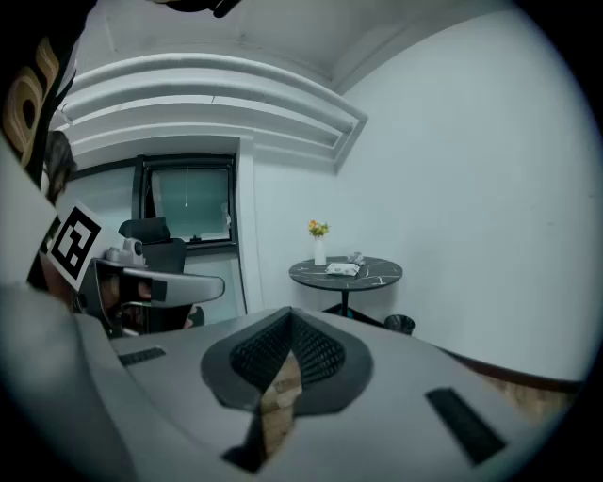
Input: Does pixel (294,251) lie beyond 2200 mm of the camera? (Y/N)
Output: N
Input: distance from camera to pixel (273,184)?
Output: 1161 mm
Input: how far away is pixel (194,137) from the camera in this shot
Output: 835 mm
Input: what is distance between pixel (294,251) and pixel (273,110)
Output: 1290 mm
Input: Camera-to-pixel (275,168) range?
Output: 1167 mm
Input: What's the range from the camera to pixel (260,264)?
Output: 1117 mm
